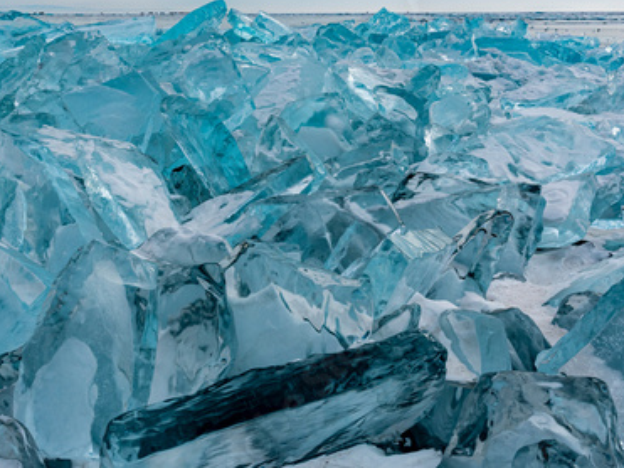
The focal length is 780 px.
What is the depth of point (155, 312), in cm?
198.6
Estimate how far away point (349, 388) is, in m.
1.74
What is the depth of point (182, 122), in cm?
315.0
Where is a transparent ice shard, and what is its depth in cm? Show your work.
Position in the image: (89, 351)
Edge pixels: (49, 457), (125, 251)
Size in the image = √((125 − 49)² + (457 − 251)²) = 220 px
Real size ≈ 55.3 cm
Distance = focal length × real size / size in the image = 780 × 55.3 / 220 = 196.1 cm
